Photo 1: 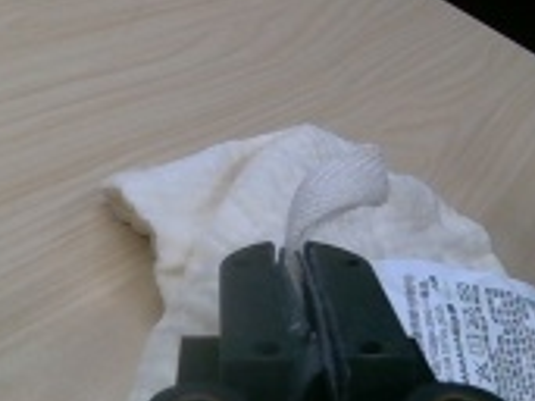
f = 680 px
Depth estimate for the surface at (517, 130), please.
45.5 cm

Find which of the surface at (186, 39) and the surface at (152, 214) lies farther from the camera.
the surface at (186, 39)

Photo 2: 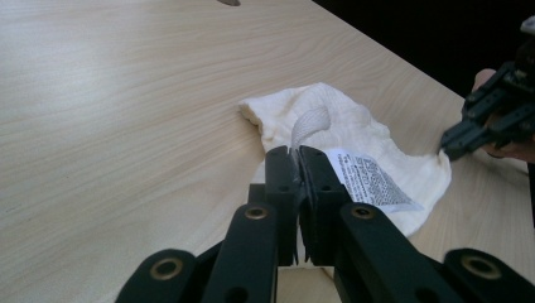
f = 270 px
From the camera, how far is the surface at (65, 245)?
14.3 cm

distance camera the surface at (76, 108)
20.4 cm

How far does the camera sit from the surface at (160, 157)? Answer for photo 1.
30.3 cm

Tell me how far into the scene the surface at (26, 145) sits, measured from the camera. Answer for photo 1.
27.8 cm

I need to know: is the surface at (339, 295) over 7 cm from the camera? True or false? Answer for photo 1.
true

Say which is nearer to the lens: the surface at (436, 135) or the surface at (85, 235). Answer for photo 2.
the surface at (85, 235)

